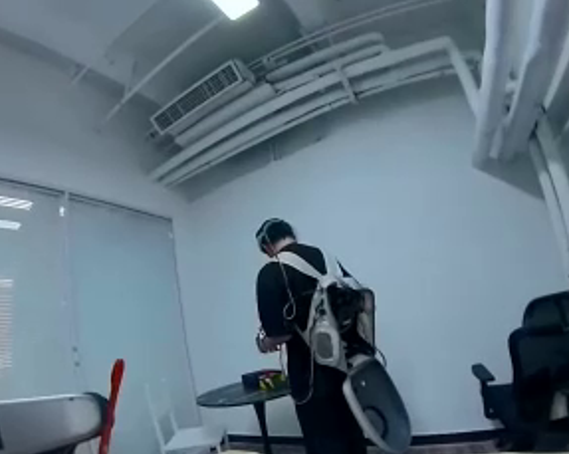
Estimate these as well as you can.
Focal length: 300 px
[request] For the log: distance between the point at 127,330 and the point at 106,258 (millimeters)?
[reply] ~605 millimeters
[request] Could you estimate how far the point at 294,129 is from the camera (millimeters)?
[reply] ~2852 millimeters
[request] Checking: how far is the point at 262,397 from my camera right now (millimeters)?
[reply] ~1509 millimeters
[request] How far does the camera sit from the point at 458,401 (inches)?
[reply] ~64.6 inches
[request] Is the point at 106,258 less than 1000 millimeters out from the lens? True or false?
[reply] false
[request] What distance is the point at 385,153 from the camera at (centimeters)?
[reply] ~236.7 centimeters
